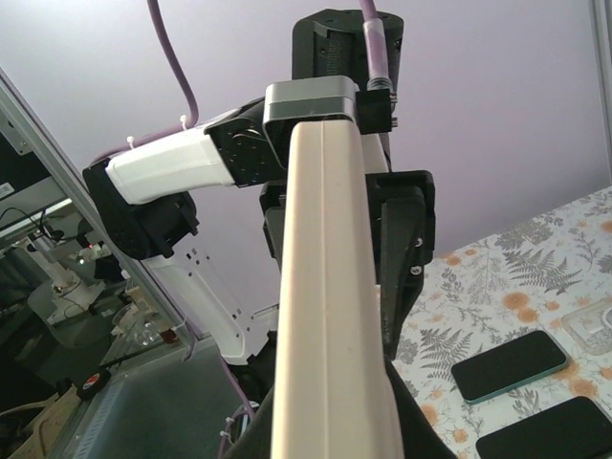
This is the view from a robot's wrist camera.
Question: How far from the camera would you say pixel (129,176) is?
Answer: Around 44.6 cm

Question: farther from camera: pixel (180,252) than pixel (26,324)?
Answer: No

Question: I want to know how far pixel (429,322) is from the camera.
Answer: Around 69.6 cm

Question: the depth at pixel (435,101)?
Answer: Around 76.5 cm

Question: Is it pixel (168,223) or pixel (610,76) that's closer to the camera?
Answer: Pixel (168,223)

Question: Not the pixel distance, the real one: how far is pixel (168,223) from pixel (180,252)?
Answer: Around 4.0 cm

